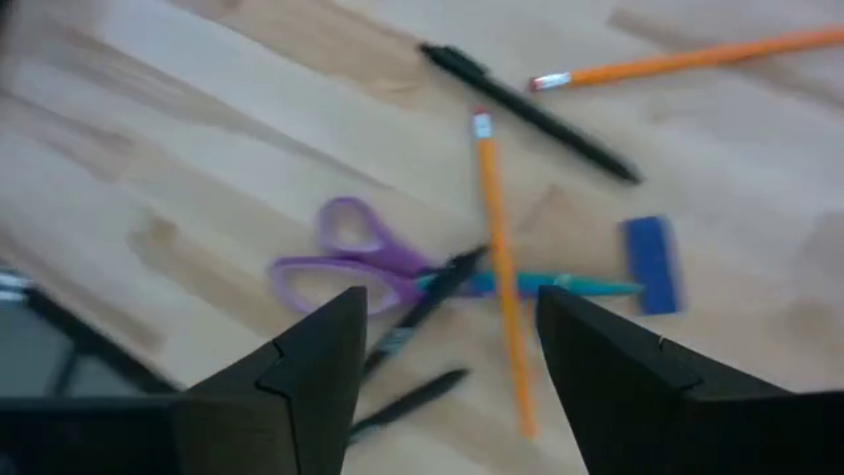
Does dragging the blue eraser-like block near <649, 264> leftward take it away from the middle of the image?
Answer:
no
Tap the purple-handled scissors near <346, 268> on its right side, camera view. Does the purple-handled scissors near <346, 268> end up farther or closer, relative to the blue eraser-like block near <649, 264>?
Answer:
farther
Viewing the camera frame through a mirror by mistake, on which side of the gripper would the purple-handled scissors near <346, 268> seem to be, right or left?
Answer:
right
